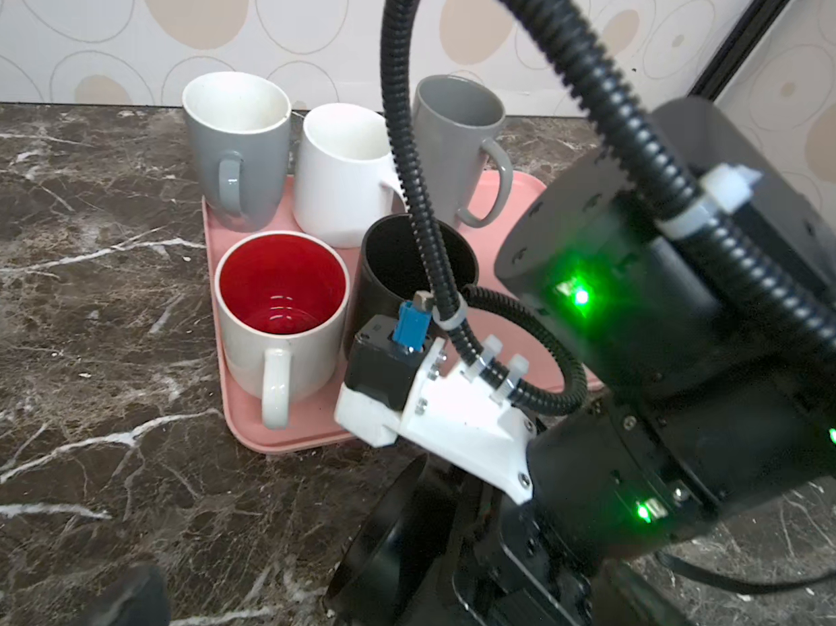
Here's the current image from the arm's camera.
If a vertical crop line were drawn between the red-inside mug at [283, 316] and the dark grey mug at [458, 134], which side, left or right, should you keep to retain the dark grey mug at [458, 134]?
right

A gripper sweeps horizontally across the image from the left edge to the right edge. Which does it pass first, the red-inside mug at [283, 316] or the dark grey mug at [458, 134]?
the red-inside mug

